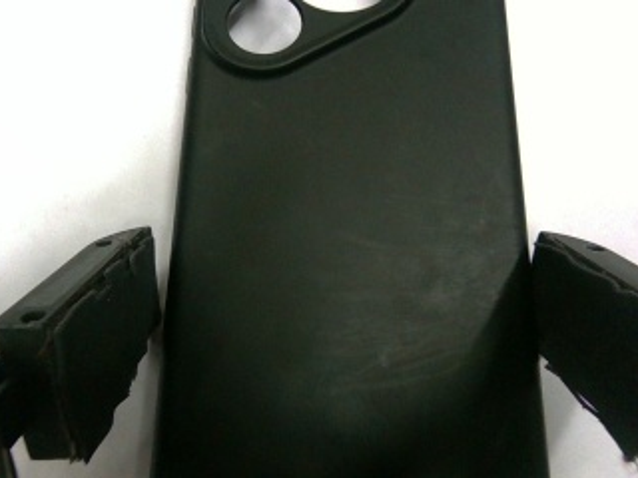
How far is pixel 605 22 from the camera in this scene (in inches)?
5.17

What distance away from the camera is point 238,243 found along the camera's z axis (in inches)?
3.58

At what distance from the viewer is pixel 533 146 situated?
121mm

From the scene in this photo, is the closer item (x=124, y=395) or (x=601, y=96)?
(x=124, y=395)

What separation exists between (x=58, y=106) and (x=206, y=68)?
46 mm

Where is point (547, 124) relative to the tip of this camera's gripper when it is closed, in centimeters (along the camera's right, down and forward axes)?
(5.9, -4.0, 0.9)

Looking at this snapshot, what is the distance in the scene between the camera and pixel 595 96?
126 mm

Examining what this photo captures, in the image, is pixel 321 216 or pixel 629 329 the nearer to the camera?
pixel 629 329

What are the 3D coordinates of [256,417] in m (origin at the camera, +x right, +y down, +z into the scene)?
(-0.012, 0.035, 0.084)

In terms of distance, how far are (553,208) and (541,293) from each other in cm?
3.9

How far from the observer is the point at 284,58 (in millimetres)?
98

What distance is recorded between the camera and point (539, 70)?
0.126m

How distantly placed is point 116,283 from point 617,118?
13.6cm

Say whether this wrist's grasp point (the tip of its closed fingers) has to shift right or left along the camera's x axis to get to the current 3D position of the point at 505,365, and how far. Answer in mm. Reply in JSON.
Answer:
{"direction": "right", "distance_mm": 32}

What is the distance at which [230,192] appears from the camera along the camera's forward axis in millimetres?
93

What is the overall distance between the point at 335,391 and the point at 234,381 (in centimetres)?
2.0

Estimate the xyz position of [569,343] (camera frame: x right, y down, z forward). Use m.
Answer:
(0.047, 0.020, 0.082)

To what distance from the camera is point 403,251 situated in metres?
0.091

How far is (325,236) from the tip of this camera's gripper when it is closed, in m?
0.024

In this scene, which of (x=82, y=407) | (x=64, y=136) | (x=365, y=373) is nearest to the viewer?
(x=82, y=407)

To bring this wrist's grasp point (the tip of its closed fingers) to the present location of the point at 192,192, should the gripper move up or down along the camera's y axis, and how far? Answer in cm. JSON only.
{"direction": "up", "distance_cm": 1.8}

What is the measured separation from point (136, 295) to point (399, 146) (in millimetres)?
63

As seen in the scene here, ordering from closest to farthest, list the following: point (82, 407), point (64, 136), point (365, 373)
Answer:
point (82, 407)
point (365, 373)
point (64, 136)

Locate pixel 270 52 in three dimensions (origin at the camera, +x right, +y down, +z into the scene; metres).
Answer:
(-0.012, -0.045, 0.103)

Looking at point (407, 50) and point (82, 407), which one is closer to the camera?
point (82, 407)

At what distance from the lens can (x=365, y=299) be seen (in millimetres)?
89
